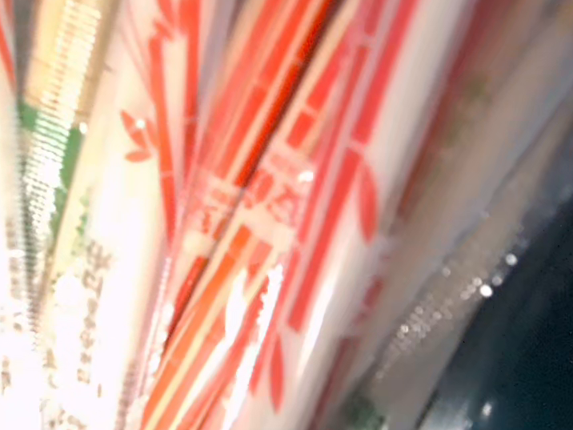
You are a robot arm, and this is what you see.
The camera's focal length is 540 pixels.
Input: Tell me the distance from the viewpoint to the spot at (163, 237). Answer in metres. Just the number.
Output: 0.082
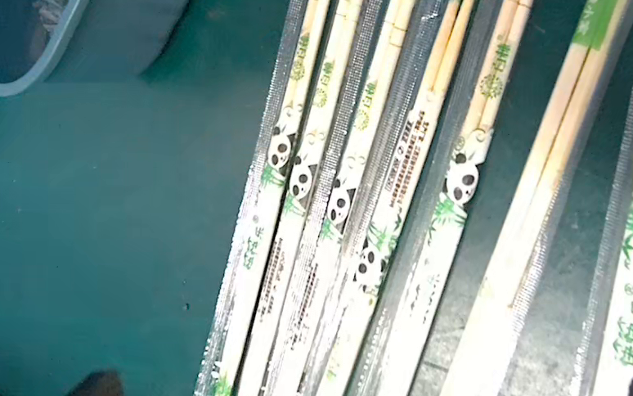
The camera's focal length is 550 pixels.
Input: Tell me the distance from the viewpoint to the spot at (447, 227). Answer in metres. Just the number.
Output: 0.204
